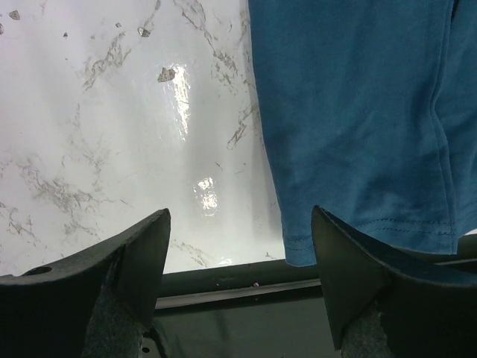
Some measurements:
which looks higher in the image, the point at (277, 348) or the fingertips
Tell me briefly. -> The fingertips are higher in the image.
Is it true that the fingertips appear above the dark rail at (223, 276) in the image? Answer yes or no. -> Yes.
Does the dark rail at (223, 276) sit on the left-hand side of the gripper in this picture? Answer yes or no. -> yes
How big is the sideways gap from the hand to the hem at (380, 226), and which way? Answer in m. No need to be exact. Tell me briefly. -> Taken left-right from the claw, the hem at (380, 226) is located 0.09m to the right.
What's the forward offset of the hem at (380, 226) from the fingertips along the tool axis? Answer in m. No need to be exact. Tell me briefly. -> Measured along the approach axis, the fingertips are short of the hem at (380, 226) by 0.02m.
